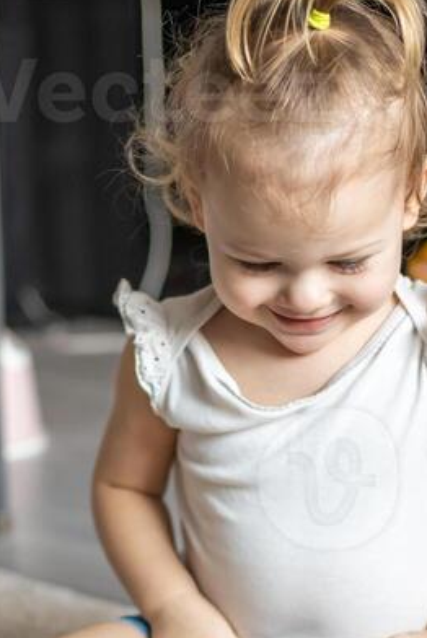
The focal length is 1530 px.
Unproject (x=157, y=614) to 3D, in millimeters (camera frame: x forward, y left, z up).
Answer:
(1045, 39, -204)

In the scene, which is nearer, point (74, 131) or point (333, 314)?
point (333, 314)

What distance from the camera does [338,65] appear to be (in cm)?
95

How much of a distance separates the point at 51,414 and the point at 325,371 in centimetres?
142

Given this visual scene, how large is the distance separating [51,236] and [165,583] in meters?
2.43

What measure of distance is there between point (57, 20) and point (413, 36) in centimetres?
246

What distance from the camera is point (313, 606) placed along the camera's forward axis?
40.2 inches

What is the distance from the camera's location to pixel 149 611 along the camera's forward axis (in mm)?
1055

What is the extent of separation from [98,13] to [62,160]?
322 millimetres

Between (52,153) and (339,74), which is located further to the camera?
(52,153)

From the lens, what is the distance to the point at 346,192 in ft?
3.01

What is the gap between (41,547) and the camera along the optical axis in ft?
5.44

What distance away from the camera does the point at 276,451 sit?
1.03 meters

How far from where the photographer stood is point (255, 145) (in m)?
0.92

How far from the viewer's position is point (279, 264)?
94 centimetres

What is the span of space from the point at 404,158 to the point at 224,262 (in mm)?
127

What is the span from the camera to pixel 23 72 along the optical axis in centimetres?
335

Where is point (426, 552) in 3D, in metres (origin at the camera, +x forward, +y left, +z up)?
(1.04, -0.15, -0.16)

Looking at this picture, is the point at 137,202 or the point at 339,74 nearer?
the point at 339,74

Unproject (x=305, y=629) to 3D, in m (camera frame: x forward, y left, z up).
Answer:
(1.03, -0.06, -0.21)

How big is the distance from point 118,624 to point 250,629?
0.09m
